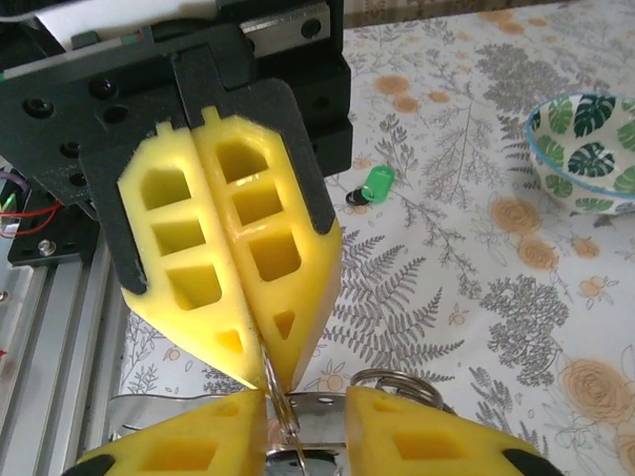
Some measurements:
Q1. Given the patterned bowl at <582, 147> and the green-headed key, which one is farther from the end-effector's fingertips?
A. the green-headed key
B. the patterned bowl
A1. B. the patterned bowl

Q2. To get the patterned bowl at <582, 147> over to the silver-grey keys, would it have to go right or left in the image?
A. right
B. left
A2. B. left

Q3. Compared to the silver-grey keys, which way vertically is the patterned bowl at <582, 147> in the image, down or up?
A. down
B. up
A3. B. up

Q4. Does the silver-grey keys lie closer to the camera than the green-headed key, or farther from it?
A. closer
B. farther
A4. A. closer

